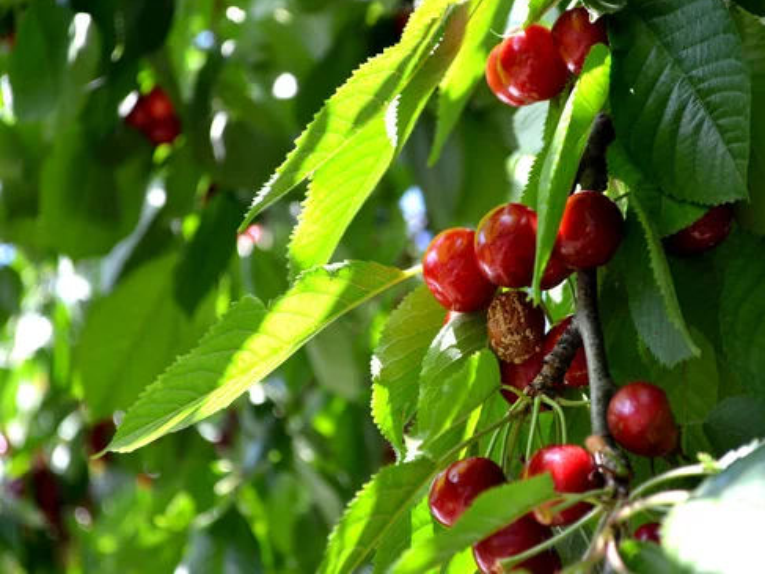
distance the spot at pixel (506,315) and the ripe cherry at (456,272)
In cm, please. 2.0
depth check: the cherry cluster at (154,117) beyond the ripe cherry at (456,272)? yep
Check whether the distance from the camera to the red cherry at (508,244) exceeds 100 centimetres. nope
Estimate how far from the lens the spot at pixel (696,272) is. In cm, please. 47.6
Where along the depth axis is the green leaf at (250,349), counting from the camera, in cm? 47.0
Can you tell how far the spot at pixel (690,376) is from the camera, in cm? 49.8
